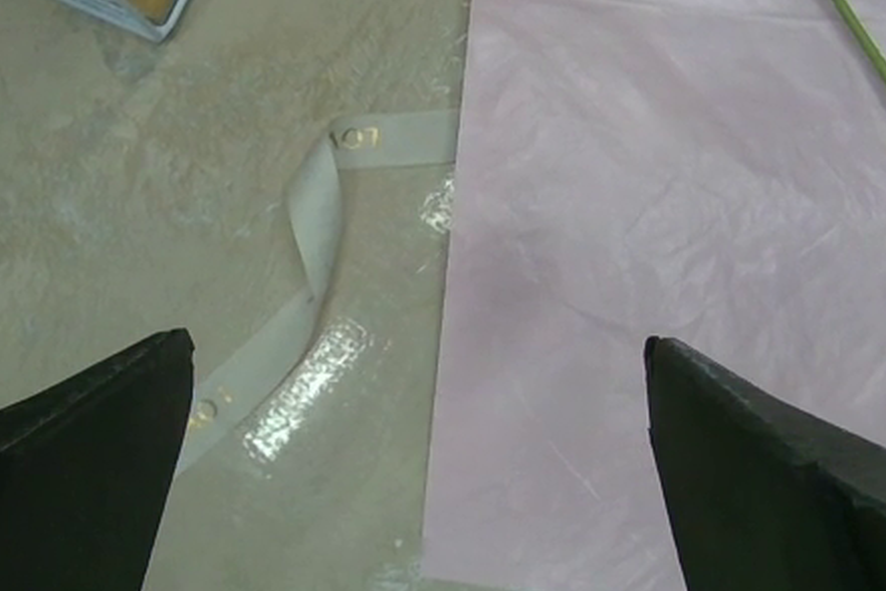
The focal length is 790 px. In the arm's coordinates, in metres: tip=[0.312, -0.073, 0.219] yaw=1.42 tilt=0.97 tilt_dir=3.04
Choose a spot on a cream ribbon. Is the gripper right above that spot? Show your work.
Cream ribbon: at (318, 238)
Going straight down, the gripper lands at: (469, 336)
Error right in the picture ≈ -0.064 m
Error up in the picture ≈ 0.043 m
Picture right, in the arm's axes = (cos(yaw), sin(yaw)) = (cos(1.42), sin(1.42)) = (0.150, 0.989)
Picture up, in the arm's axes = (-sin(yaw), cos(yaw)) = (-0.989, 0.150)
Move = error right × picture right + error up × picture up = -0.064 × (0.150, 0.989) + 0.043 × (-0.989, 0.150) = (-0.052, -0.057) m
Target = tip + move = (0.312, -0.073) + (-0.052, -0.057) = (0.260, -0.130) m
Length of the move = √((-0.052)² + (-0.057)²) = 0.077 m
Lined up (within 0.02 m)? 0.077 ≥ 0.02, so no
